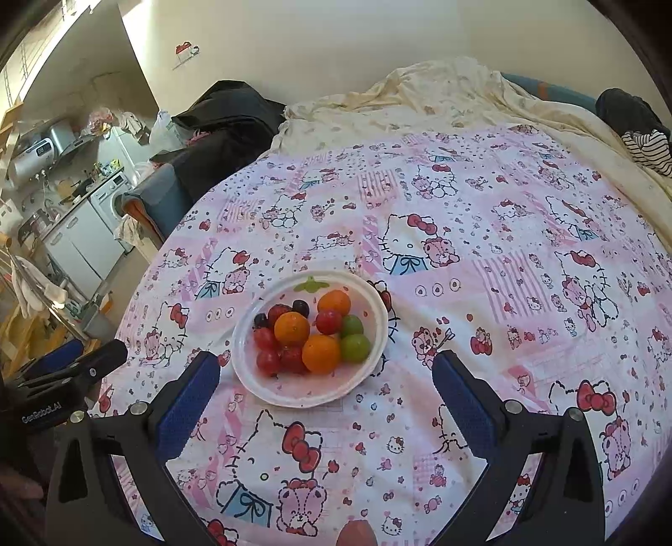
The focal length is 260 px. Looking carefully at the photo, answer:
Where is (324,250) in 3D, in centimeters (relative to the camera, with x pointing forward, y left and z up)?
(41.4, 0.1, 4.7)

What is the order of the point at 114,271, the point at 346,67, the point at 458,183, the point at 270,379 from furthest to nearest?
the point at 114,271 → the point at 346,67 → the point at 458,183 → the point at 270,379

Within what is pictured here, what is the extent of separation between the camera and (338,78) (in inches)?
44.87

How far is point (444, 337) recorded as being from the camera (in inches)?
10.03

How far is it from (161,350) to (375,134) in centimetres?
90.1

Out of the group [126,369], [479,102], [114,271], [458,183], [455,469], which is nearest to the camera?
[455,469]

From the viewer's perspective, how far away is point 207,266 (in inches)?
18.20

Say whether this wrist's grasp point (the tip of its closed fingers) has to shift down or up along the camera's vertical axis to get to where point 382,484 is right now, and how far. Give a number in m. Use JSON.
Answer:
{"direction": "down", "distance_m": 0.143}

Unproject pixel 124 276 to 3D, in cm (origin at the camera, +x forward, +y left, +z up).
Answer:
(182.6, 181.7, 3.1)

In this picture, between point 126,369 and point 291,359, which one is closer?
point 291,359

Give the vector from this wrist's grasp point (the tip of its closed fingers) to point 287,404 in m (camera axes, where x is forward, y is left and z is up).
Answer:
(0.114, 0.040, -0.092)

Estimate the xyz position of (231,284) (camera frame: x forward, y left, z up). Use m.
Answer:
(0.400, 0.152, -0.008)

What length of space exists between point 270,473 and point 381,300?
0.231m

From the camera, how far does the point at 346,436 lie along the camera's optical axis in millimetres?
222

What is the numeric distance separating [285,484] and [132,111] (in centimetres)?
348.0

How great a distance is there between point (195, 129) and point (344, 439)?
1321 mm

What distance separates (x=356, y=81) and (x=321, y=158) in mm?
835

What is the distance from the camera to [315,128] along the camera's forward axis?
41.32 inches

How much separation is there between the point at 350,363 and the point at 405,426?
0.094 meters

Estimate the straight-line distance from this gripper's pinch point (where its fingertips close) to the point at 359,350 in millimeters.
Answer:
149

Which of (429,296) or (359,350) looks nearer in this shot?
(359,350)

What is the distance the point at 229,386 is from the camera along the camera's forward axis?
0.292m

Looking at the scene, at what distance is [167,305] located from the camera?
15.52 inches

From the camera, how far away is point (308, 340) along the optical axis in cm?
28.2

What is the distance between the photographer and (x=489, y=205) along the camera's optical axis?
36.8cm

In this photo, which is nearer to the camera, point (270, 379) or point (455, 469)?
point (455, 469)

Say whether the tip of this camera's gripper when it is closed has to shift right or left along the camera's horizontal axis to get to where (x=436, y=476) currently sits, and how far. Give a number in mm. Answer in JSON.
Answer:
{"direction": "right", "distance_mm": 94}
